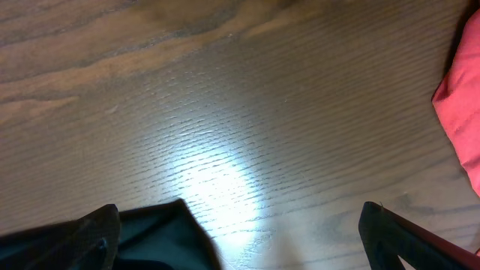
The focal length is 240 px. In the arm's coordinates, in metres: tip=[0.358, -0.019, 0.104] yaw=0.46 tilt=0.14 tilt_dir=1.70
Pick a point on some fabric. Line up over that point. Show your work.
Fabric: pixel (455, 100)
Going straight down, the gripper lands at: (232, 134)
Offset right in the picture ~ 0.180 m
Offset up in the picture ~ 0.030 m
Picture right, in the arm's axes = (cos(yaw), sin(yaw)) = (cos(0.46), sin(0.46)) = (0.896, 0.444)
Picture up, in the arm's axes = (-sin(yaw), cos(yaw)) = (-0.444, 0.896)
Move = offset right * picture right + offset up * picture up = 0.180 * (0.896, 0.444) + 0.030 * (-0.444, 0.896) = (0.148, 0.107) m
Target = tip + move = (0.358, -0.019) + (0.148, 0.107) = (0.506, 0.088) m
Length of the move = sqrt(0.148**2 + 0.107**2) = 0.183 m
Already lined up (within 0.02 m)? 0.183 >= 0.02, so no
